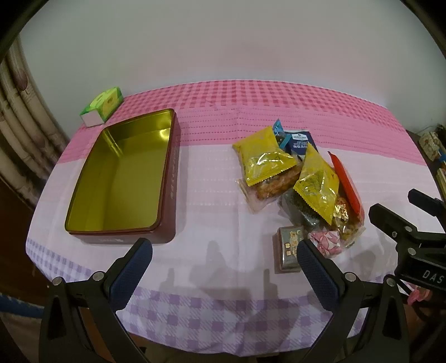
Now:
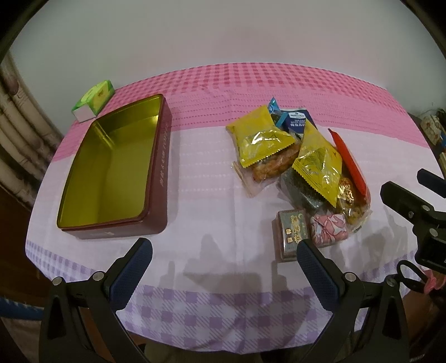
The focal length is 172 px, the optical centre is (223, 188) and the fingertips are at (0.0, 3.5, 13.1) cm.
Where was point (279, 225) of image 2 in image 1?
[279, 240]
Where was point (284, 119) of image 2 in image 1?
[287, 141]
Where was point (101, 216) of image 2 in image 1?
[107, 222]
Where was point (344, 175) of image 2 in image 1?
[341, 195]
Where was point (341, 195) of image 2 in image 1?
[336, 213]
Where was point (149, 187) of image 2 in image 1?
[161, 200]
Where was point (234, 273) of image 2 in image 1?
[236, 281]
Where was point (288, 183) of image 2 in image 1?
[289, 202]
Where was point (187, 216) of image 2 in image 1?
[194, 227]
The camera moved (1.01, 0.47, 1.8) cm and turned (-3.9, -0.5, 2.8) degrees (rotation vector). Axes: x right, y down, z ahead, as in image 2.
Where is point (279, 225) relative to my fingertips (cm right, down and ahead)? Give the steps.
Match in image 1: (279, 240)
Lens distortion: small
With the camera's turn undone = (279, 240) rotated by (3.9, 0.5, -2.8) degrees = (282, 225)
Shift in x = 282 - 279 = 3 px, too small to triangulate
Depth by eye ≈ 16.3 cm
Right of the camera ≈ 5.6 cm
Down from the camera ≈ 3.7 cm
Offset = (right, down, depth) - fingertips = (5.6, 3.7, 16.3) - (0.0, 3.5, 13.1) = (5.6, 0.2, 3.2) cm
Would closing now pinch that exact spot? no
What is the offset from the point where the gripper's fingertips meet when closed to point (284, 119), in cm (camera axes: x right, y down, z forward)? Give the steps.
Match in image 1: (287, 141)
Lens distortion: too large to triangulate
Depth by eye ≈ 22.4 cm
Right of the camera ≈ 8.8 cm
Down from the camera ≈ -10.0 cm
Offset = (right, down, depth) - fingertips = (8.8, -10.0, 22.4) - (0.0, 3.5, 13.1) = (8.8, -13.5, 9.3) cm
Would closing now pinch that exact spot? no
